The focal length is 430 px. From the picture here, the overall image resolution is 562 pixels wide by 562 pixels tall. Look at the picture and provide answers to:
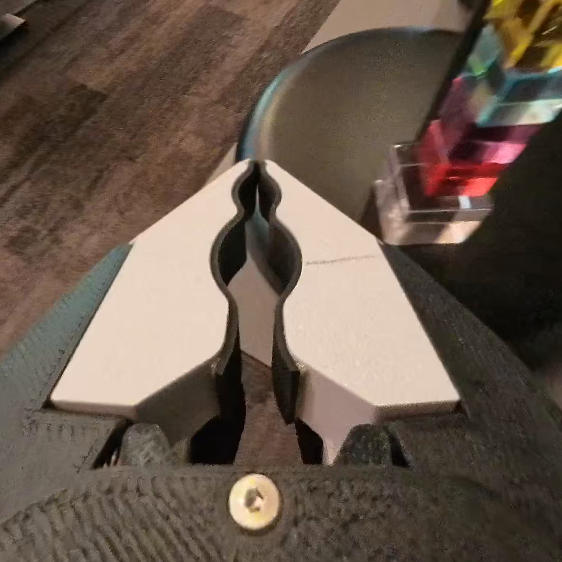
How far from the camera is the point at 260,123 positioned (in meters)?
0.257

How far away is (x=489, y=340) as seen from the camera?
0.260 ft

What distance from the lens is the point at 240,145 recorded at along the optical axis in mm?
260

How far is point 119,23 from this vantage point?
1.252 metres

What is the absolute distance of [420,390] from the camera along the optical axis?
72 millimetres

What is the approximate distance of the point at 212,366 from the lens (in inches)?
2.90

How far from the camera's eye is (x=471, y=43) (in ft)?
0.577

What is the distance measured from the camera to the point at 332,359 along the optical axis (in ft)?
0.246

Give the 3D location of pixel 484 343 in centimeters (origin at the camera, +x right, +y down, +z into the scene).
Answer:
(3.4, 0.9, 7.9)

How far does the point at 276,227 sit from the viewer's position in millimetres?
102
